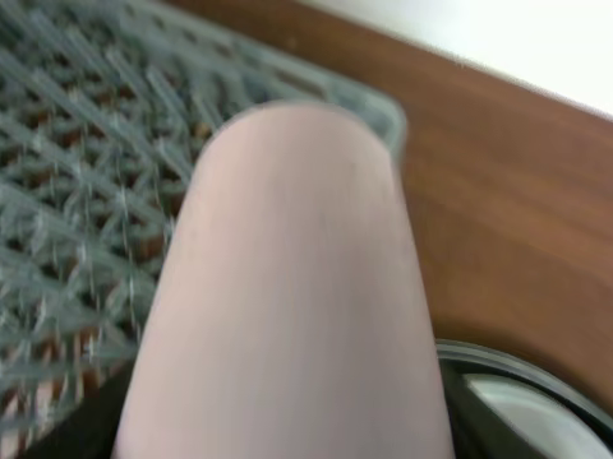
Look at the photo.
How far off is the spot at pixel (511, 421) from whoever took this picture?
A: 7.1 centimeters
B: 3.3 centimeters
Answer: A
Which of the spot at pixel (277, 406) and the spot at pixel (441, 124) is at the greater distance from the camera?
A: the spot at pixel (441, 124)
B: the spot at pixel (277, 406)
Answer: A
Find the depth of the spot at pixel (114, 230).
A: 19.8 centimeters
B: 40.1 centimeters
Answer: B
